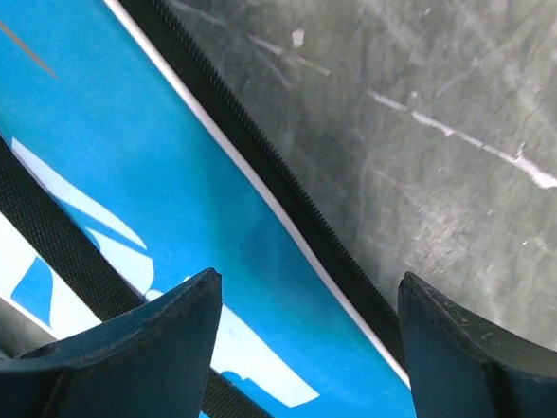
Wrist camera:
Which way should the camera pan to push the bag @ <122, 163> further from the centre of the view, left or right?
Right
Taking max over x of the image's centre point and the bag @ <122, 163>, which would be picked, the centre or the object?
The centre
